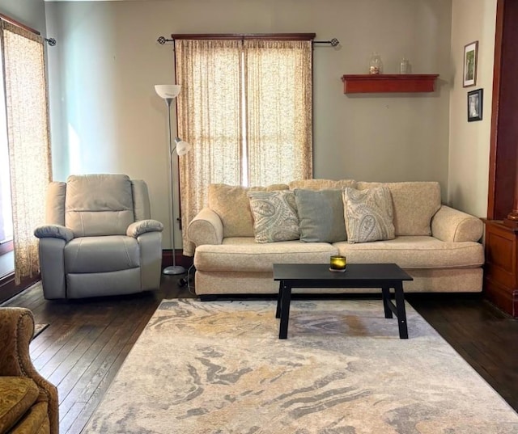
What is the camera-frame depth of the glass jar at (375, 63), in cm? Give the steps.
Edges: (375, 52), (375, 74)
Real size across the line of sight ≈ 21.0 cm
Apparent size = 74 − 52 = 22 px
Focal length ≈ 540 px
Depth = focal length × real size / apparent size = 540 × 21.0 / 22 = 515.5 cm
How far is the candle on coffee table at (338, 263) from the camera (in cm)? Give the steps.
Edges: (329, 263), (346, 263)
Real size across the line of sight ≈ 11.1 cm
Apparent size = 346 − 329 = 17 px
Depth = focal length × real size / apparent size = 540 × 11.1 / 17 = 352.6 cm
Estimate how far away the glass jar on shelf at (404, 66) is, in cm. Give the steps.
Edges: (403, 57), (403, 74)
Real size across the line of sight ≈ 16.0 cm
Apparent size = 74 − 57 = 17 px
Depth = focal length × real size / apparent size = 540 × 16.0 / 17 = 508.2 cm
